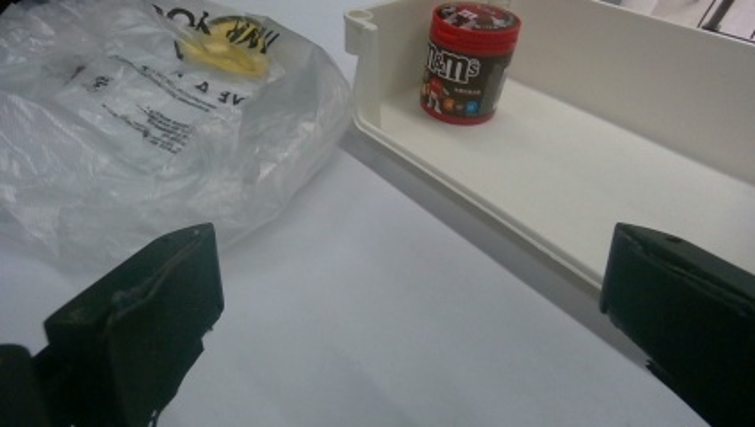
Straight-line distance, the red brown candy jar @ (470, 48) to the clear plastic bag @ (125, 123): 25.7 centimeters.
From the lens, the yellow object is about 35.9 centimeters away.
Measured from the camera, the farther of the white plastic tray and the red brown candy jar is the white plastic tray.
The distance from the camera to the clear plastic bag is 28.6 centimeters.
